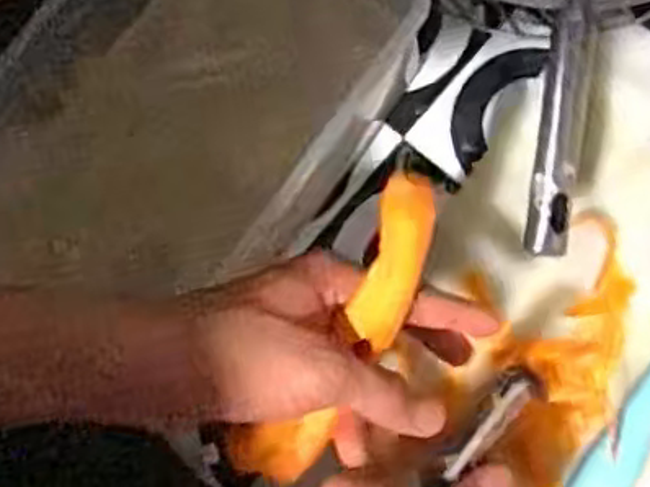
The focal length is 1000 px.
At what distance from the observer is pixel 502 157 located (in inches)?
20.47

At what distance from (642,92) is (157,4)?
264 mm

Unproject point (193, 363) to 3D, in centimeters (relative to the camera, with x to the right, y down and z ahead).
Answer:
(-4.5, 4.1, 37.0)

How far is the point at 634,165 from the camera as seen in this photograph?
1.657ft

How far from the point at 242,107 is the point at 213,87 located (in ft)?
0.063

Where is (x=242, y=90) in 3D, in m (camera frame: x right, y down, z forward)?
(-0.046, -0.086, 0.562)

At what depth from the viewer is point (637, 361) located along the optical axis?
19.12 inches

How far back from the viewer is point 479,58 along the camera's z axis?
1.730ft

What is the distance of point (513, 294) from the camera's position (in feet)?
1.679

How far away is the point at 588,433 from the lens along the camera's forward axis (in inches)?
19.08

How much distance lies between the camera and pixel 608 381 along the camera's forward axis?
1.596 ft

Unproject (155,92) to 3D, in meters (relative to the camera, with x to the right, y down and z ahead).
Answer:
(-0.091, -0.083, 0.557)

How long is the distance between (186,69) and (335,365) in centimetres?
24.2

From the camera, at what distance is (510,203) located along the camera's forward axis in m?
0.521

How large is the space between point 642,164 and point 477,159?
87 millimetres

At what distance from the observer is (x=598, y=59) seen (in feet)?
1.688
